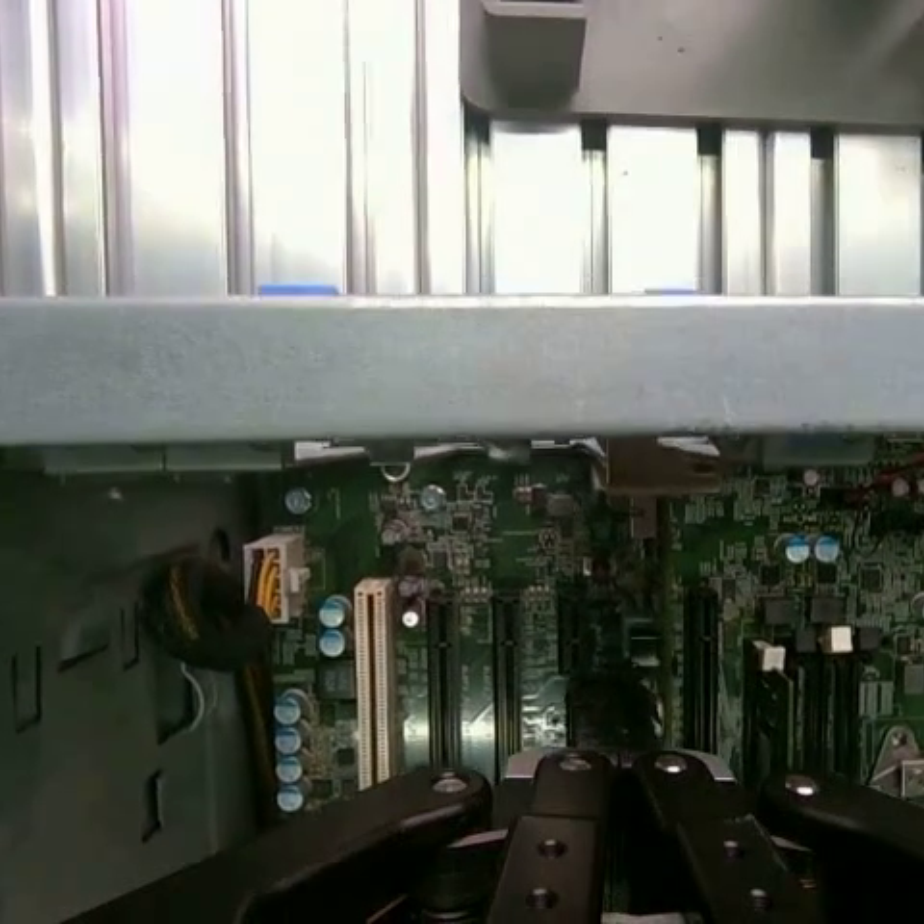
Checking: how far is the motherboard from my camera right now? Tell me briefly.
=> Along the camera's viewing axis, the motherboard is 24.8cm out.
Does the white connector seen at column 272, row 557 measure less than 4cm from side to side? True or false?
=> True
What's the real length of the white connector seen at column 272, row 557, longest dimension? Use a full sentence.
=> Based on the photo, the length of the white connector seen at column 272, row 557 is estimated at 2.5cm.
